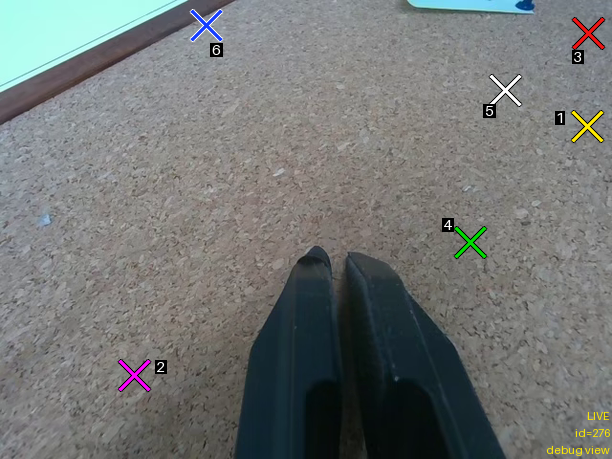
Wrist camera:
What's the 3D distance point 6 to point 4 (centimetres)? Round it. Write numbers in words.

seventeen centimetres

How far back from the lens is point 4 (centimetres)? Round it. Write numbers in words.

eleven centimetres

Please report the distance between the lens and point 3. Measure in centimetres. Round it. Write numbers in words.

seventeen centimetres

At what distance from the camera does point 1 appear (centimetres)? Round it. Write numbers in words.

thirteen centimetres

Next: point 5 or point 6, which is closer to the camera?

point 5

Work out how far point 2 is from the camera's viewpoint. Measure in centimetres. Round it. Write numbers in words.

nine centimetres

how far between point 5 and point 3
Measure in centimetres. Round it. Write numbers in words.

six centimetres

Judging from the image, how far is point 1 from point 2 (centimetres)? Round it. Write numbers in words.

seventeen centimetres

